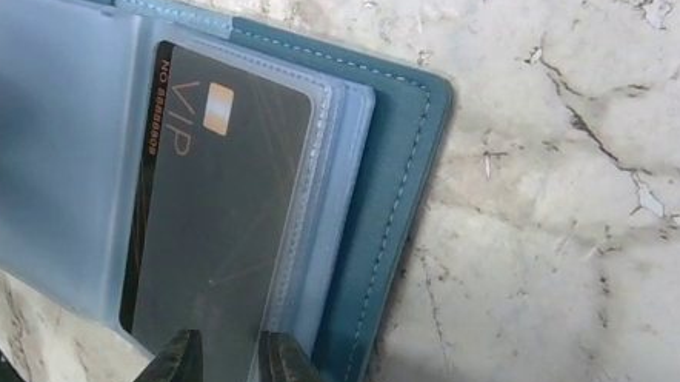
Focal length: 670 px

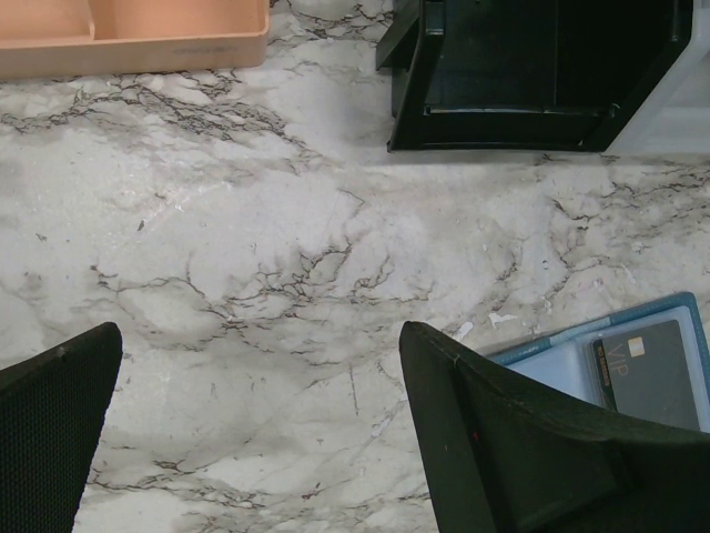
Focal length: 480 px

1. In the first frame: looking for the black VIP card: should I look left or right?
Left
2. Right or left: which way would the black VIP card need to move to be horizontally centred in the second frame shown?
Left
